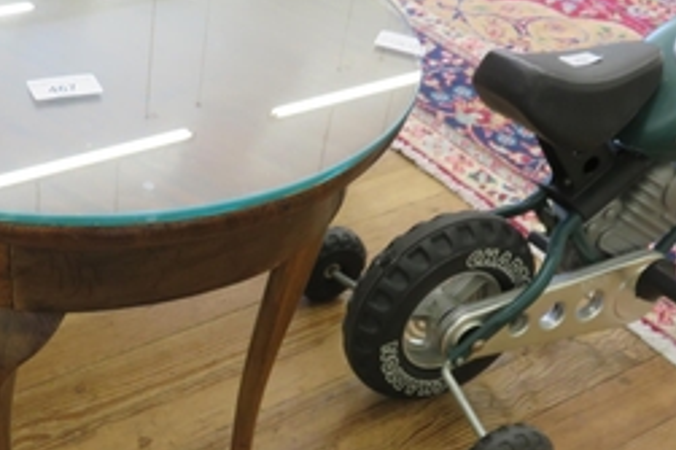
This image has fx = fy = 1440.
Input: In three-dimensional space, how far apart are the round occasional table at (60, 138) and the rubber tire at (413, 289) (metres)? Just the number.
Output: 0.49
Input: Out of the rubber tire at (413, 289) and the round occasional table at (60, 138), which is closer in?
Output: round occasional table
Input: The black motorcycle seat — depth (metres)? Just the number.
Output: 1.25
